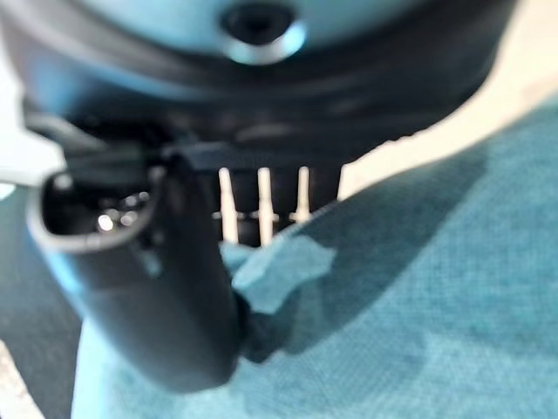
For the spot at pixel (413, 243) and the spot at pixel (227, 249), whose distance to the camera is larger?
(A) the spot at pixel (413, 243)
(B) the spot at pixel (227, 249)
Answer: (B)
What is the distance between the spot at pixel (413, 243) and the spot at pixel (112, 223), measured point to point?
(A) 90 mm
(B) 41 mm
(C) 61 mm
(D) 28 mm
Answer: (A)
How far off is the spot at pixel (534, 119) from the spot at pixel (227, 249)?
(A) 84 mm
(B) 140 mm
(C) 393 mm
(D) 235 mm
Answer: (B)
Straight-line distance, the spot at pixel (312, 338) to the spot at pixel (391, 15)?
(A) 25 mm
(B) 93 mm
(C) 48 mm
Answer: (B)
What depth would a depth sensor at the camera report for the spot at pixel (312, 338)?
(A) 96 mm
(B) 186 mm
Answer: (A)
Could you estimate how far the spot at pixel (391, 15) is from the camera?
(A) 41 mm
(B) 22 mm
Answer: (A)
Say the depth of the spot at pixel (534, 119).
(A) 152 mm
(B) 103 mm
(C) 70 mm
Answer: (B)
